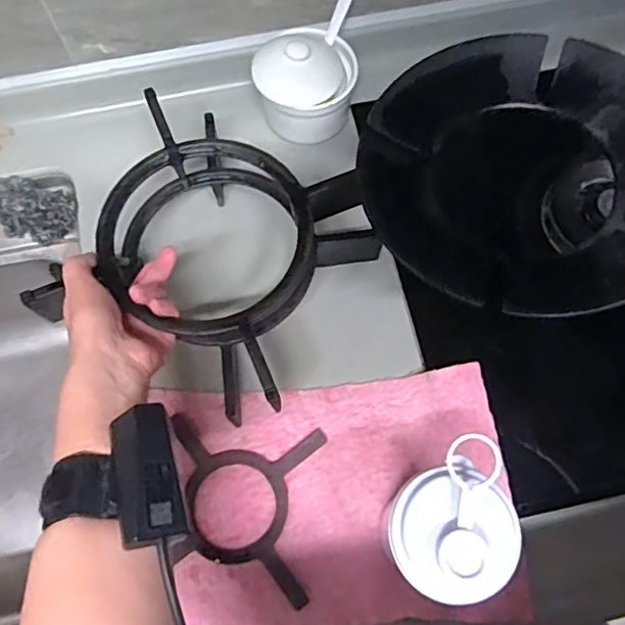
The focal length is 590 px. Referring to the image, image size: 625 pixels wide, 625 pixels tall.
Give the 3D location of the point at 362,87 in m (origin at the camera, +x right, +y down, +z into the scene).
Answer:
(0.055, -0.250, 0.655)

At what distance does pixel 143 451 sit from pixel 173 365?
0.722 feet

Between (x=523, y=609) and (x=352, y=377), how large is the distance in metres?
0.22

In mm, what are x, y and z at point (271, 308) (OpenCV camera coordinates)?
(-31, -3, 445)

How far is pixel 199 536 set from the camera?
469 millimetres

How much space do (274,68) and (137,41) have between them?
5.54 inches

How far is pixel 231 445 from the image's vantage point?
19.71 inches

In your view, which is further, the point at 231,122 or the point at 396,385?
the point at 231,122

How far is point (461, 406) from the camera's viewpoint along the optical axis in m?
0.50

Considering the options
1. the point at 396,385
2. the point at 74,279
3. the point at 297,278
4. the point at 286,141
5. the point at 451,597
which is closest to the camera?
the point at 451,597

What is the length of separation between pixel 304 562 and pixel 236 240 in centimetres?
29.6

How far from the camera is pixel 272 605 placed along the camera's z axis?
0.46 metres

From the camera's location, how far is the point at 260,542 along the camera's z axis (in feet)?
1.55

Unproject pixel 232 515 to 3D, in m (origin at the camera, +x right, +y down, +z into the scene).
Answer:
(-0.065, 0.165, 0.478)

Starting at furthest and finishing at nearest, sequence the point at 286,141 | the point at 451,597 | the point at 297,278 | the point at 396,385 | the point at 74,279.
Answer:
1. the point at 286,141
2. the point at 396,385
3. the point at 297,278
4. the point at 74,279
5. the point at 451,597

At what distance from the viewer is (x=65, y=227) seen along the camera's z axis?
1.931ft

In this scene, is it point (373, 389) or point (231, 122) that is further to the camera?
point (231, 122)

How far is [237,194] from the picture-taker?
0.59m

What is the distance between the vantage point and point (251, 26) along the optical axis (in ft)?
1.89

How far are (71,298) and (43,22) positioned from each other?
0.29m

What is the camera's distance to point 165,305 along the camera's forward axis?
43.0 centimetres

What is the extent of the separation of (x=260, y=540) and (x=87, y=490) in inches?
7.64
